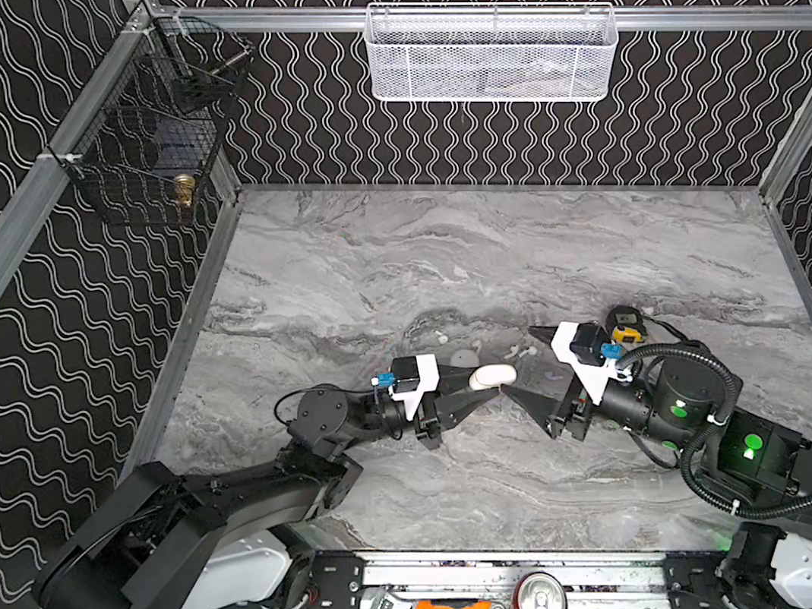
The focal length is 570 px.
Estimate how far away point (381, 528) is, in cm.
80.9
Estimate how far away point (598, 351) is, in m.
0.530
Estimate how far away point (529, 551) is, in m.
0.792
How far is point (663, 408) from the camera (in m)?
0.534
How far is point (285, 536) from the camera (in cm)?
67.3
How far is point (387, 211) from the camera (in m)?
1.193
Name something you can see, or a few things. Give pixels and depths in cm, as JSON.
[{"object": "brass object in basket", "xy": [182, 182], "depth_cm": 83.9}, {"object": "yellow black tape measure", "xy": [627, 324], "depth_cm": 99.7}]
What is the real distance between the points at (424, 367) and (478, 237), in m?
0.568
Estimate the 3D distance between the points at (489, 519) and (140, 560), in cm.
46.9
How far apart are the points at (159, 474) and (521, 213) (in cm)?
85.2
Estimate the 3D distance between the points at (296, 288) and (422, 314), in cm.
25.0
